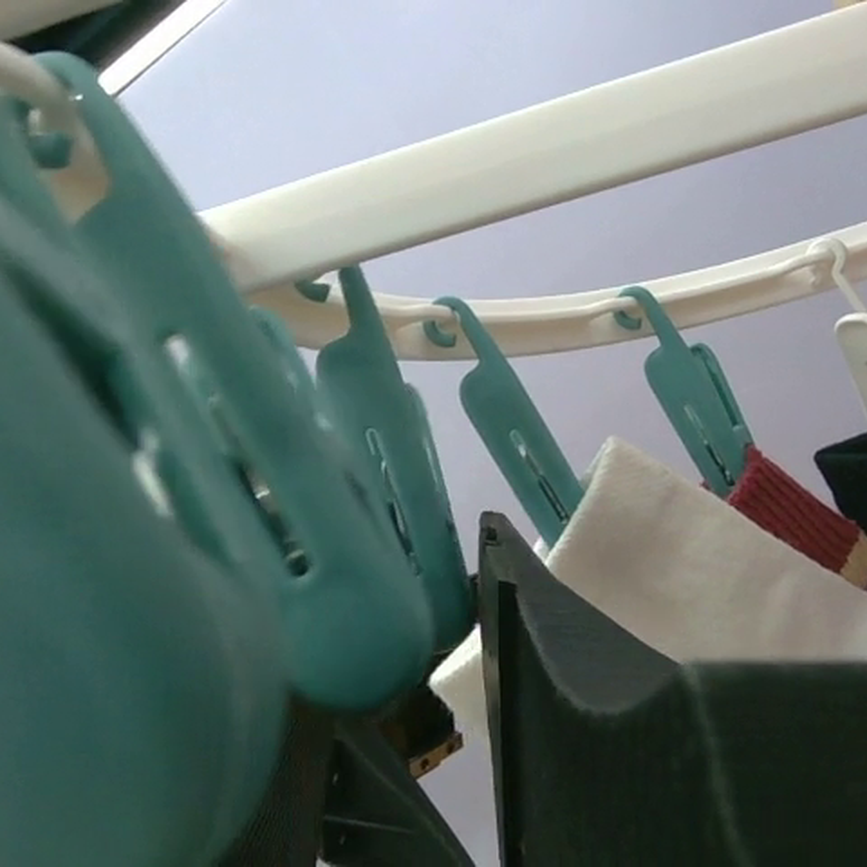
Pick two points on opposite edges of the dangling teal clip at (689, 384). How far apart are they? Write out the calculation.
Real size: about 6.7 cm
Edges: (640, 287), (737, 479)
Apparent size = sqrt((737 - 640)^2 + (479 - 287)^2) = 215 px
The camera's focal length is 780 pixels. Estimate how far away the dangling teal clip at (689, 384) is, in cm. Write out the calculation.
Depth = focal length * real size / apparent size = 780 * 6.7 / 215 = 24.3 cm
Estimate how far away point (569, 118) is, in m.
0.138
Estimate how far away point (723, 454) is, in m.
0.241
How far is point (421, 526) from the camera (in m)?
0.148
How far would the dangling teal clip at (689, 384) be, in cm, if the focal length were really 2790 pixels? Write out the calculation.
Depth = focal length * real size / apparent size = 2790 * 6.7 / 215 = 86.9 cm
